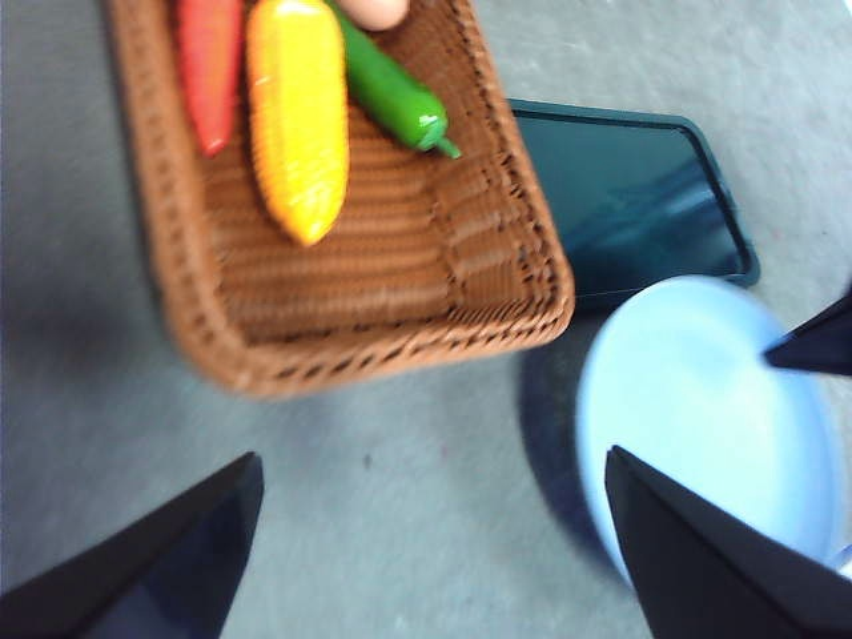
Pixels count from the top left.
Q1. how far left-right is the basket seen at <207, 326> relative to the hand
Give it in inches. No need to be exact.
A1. 3 in left, roughly.

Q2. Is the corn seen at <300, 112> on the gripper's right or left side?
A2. Left, judging by the image.

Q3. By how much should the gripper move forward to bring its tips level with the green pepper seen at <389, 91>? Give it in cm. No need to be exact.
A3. 26 cm in the pointing direction.

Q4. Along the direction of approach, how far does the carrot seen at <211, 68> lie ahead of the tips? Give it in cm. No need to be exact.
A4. About 22 cm along the axis.

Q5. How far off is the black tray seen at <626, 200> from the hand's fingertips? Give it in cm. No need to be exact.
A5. Approximately 40 cm.

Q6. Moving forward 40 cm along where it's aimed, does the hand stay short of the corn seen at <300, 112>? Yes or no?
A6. no

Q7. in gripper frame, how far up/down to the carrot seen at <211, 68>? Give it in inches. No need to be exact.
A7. Move the gripper 3 in up.

